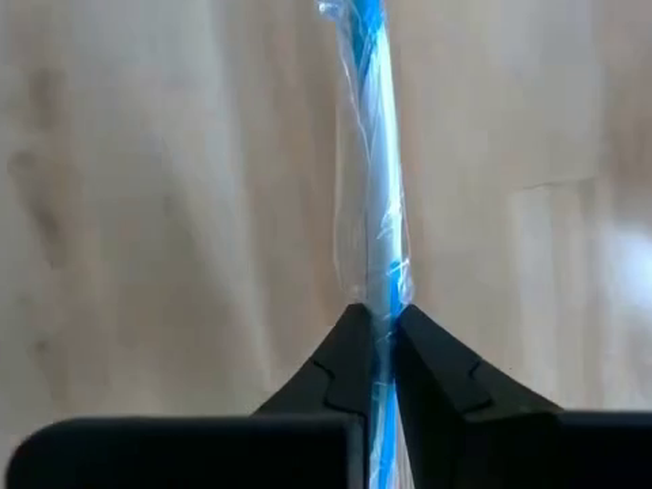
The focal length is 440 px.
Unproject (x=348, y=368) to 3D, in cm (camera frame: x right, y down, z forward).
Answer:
(0.4, 2.0, 7.1)

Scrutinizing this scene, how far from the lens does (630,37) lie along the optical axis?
160mm

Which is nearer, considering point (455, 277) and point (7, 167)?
point (7, 167)

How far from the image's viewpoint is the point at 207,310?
0.421ft

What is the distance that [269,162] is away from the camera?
13.1cm

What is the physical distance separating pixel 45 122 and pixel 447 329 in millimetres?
132

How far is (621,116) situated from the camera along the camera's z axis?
16.0 centimetres

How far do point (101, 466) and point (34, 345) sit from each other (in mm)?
101

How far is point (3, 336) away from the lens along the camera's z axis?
0.117 meters

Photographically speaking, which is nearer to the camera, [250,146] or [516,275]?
[250,146]

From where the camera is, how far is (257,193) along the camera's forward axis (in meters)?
0.131

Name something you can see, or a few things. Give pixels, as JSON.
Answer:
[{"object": "blue-handled toothbrush", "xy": [383, 165]}, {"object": "wrapped handle", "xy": [374, 292]}]

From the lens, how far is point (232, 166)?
129 millimetres

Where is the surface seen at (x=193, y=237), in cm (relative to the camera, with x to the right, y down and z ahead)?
(-3.7, -0.2, 12.7)

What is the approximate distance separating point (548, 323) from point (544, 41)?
0.329 feet

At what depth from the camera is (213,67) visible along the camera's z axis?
0.127 meters

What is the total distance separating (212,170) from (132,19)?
4.5cm
